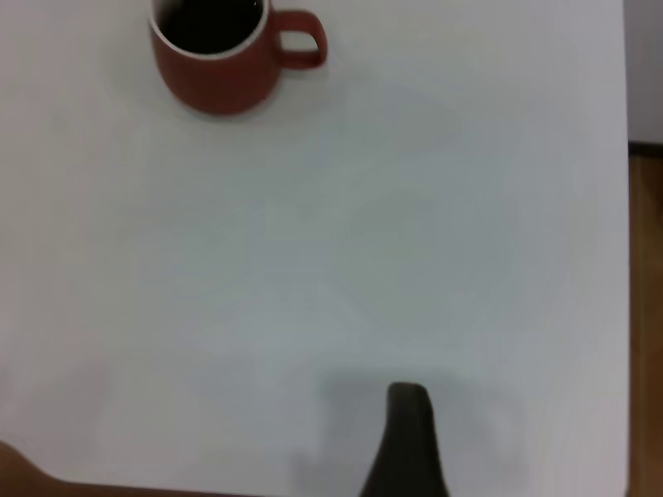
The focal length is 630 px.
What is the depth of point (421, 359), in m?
0.475
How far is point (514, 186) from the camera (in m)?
0.509
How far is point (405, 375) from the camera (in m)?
0.472
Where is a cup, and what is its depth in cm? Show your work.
Location: (212, 78)
Edge pixels: (155, 57), (325, 57)
Size in pixels = 325 − 155 = 170 px
Actual size ≈ 12.7 cm
Depth = focal length × actual size / size in pixels = 630 × 12.7 / 170 = 47.1 cm
